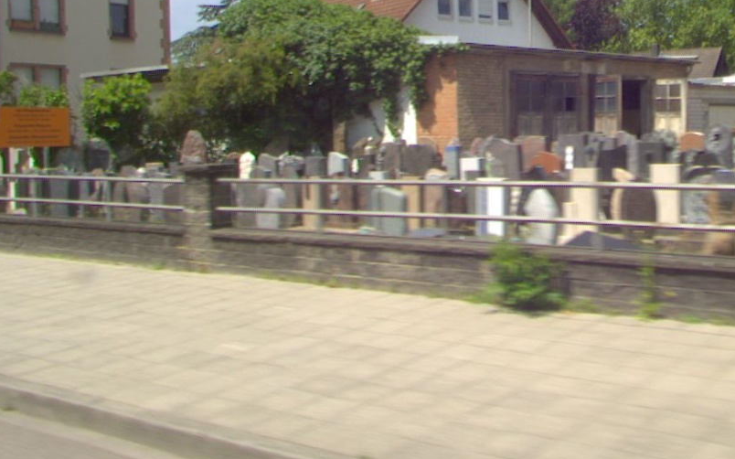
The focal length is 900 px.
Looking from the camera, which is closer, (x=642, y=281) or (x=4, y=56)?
(x=642, y=281)

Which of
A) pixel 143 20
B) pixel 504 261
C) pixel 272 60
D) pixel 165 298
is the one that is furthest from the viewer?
pixel 143 20

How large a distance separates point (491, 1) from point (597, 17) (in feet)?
110

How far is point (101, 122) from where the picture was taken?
72.5 feet

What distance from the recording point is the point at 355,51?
74.3ft

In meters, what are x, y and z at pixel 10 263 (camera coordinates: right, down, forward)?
(-3.88, 0.32, 11.01)

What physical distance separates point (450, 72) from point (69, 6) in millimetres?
18604

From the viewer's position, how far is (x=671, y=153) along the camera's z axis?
13.8m

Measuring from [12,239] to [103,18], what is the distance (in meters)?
25.8

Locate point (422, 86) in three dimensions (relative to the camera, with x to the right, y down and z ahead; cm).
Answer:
(139, -340, 2216)

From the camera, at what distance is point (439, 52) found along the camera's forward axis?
2191cm

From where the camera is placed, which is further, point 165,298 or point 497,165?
point 497,165

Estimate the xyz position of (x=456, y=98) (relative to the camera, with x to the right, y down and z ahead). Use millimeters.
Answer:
(2214, -3115, 22087)

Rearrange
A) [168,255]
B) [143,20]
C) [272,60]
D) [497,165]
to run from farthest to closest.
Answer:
[143,20] → [272,60] → [497,165] → [168,255]

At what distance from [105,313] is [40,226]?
4177 mm

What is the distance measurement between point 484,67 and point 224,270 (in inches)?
564

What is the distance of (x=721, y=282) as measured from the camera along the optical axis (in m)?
5.91

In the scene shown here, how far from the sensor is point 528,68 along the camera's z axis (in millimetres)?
23071

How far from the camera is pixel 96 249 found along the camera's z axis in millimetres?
10905

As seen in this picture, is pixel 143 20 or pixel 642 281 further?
pixel 143 20

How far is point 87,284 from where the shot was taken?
9311 mm

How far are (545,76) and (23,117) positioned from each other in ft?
40.1

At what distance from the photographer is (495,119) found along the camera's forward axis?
74.3ft
